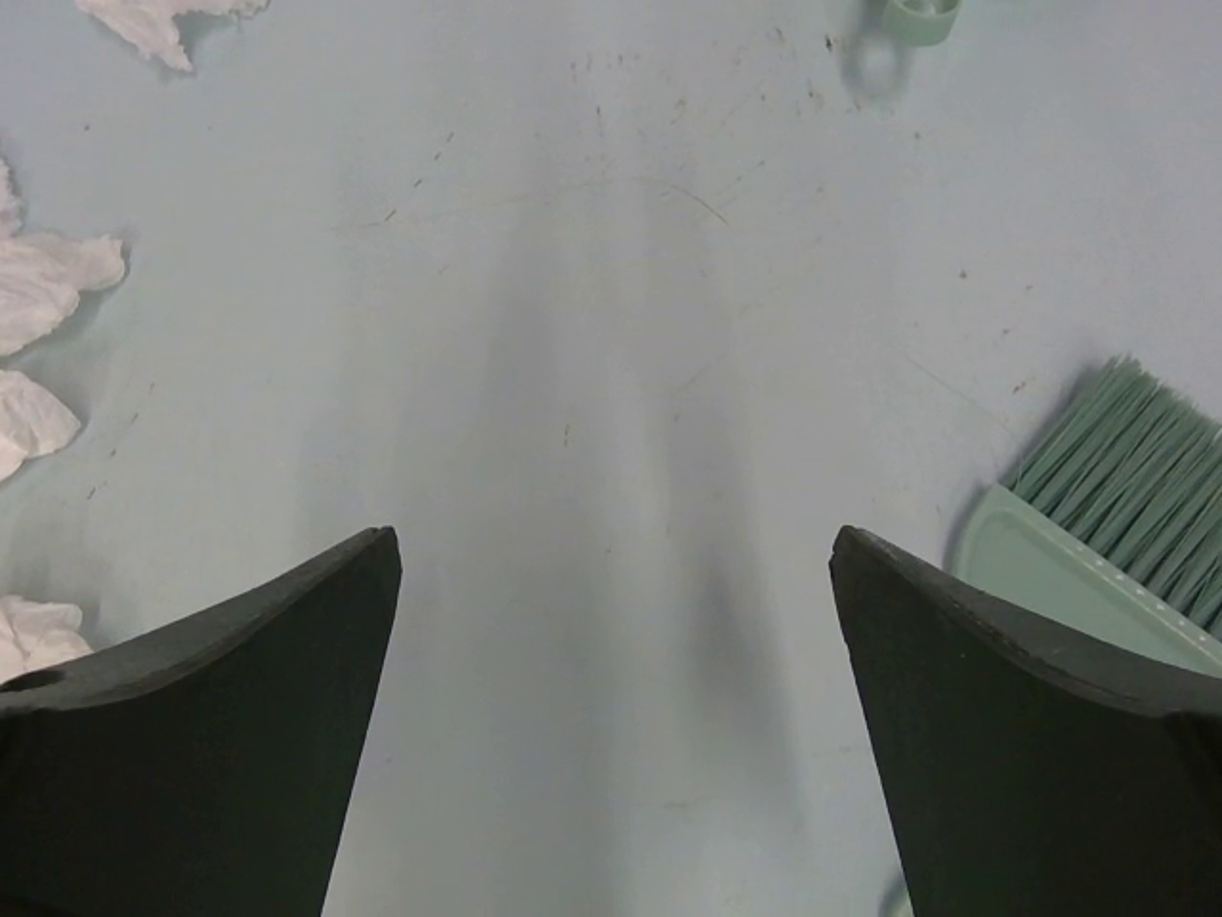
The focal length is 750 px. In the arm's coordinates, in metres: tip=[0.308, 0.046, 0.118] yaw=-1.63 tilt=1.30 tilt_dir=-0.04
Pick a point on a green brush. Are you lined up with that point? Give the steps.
Green brush: at (1100, 533)
Where the gripper would land if lowered vertically: (649, 639)
Gap right in the picture ~ 0.145 m
Gap up in the picture ~ 0.029 m
Picture right, in the arm's axes = (cos(yaw), sin(yaw)) = (cos(-1.63), sin(-1.63)) = (-0.059, -0.998)
Picture up, in the arm's axes = (-sin(yaw), cos(yaw)) = (0.998, -0.059)
Move = gap right * picture right + gap up * picture up = 0.145 * (-0.059, -0.998) + 0.029 * (0.998, -0.059) = (0.020, -0.146) m
Target = tip + move = (0.308, 0.046) + (0.020, -0.146) = (0.328, -0.100) m
Distance to move = sqrt(0.020**2 + (-0.146)**2) = 0.147 m
Lined up (within 0.02 m)? 0.147 >= 0.02, so no
